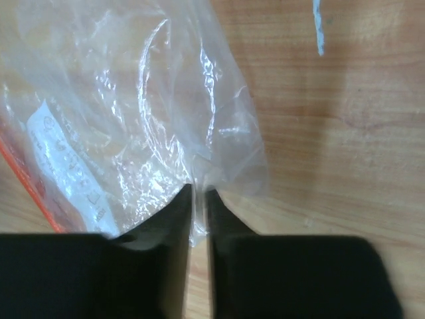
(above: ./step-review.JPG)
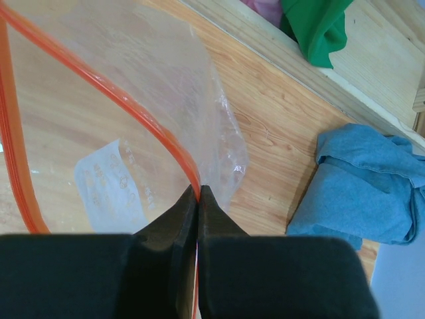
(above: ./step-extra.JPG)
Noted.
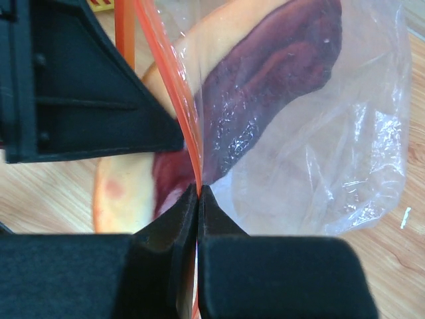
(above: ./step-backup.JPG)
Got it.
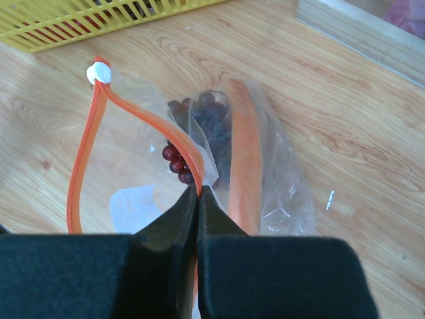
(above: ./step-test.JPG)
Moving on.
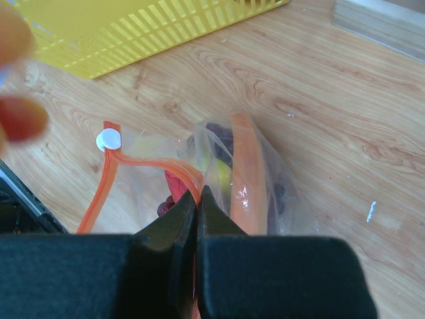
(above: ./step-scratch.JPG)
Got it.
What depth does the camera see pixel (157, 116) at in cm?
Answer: 42.4 centimetres
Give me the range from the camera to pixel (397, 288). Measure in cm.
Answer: 28.6 centimetres
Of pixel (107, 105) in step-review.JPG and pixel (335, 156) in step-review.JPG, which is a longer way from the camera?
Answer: pixel (107, 105) in step-review.JPG
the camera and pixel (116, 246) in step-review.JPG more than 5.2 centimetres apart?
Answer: nope
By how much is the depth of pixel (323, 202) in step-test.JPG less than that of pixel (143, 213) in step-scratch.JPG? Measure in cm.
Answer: 6.8 centimetres
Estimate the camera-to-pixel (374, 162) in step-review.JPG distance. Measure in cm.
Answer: 12.9 centimetres
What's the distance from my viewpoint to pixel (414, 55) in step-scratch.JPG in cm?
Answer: 31.7 centimetres
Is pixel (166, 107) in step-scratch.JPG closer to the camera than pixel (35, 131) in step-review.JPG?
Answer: nope
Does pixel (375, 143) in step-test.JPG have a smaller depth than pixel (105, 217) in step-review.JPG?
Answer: nope
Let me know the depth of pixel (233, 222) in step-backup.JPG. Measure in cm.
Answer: 9.1 centimetres
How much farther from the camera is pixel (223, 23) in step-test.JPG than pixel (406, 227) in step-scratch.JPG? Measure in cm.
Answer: 8.9 centimetres
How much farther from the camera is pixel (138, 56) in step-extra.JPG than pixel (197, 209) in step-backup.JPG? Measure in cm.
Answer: 24.6 centimetres
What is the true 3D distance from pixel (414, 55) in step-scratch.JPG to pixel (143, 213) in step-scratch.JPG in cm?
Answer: 42.5 centimetres
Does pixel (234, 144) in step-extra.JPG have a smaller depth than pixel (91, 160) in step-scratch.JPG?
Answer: yep
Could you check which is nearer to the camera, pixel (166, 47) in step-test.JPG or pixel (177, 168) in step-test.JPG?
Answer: pixel (177, 168) in step-test.JPG
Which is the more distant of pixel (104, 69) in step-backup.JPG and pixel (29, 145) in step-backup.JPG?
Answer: pixel (104, 69) in step-backup.JPG
